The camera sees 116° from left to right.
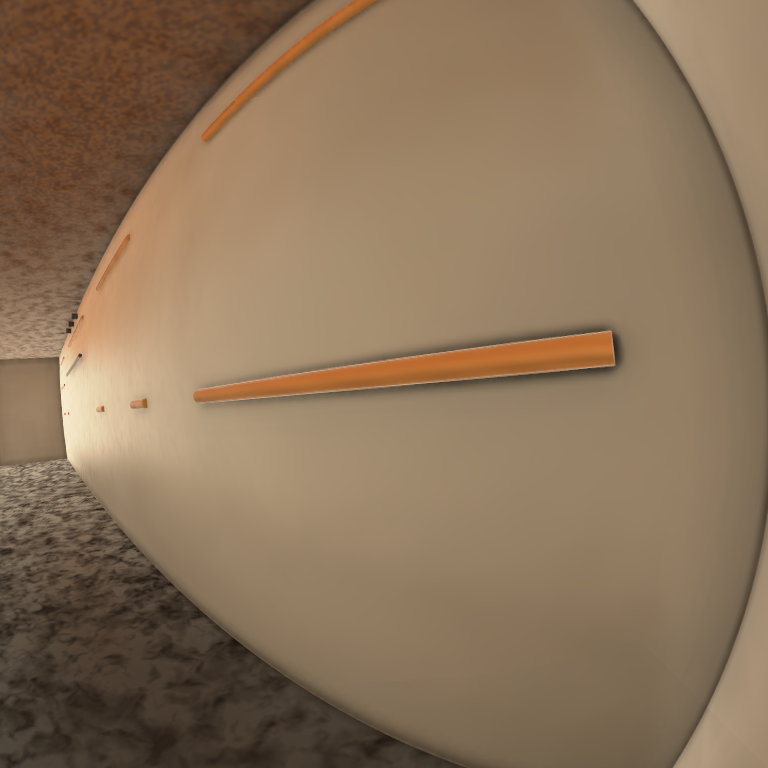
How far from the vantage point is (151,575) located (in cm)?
58.4

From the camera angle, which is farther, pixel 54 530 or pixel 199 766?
pixel 54 530

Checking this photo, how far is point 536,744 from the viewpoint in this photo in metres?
0.166

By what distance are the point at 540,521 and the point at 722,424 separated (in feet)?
0.341

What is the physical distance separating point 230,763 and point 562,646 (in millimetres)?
315

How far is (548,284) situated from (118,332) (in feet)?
2.696

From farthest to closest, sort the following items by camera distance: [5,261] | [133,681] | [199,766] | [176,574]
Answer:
[5,261] → [176,574] → [133,681] → [199,766]

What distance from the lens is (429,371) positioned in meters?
0.203

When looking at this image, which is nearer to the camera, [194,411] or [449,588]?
[449,588]

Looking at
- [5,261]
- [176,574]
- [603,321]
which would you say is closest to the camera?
[603,321]

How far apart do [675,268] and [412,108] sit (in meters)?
0.192

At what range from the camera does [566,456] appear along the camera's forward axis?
6.61 inches

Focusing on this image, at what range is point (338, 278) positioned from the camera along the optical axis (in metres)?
0.254

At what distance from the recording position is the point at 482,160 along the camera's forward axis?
0.184 meters

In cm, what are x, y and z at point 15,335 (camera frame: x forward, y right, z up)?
(132.7, -197.5, 26.0)

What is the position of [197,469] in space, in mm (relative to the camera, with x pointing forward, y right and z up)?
(419, -229, -105)

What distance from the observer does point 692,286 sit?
0.125 metres

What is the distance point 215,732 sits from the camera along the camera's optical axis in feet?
0.778

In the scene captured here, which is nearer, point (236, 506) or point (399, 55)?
point (399, 55)

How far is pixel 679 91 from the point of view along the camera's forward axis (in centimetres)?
10.8

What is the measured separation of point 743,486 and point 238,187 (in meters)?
0.464

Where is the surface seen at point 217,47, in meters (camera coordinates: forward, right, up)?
(0.311, -0.212, 0.428)

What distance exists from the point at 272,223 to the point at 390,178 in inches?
5.07
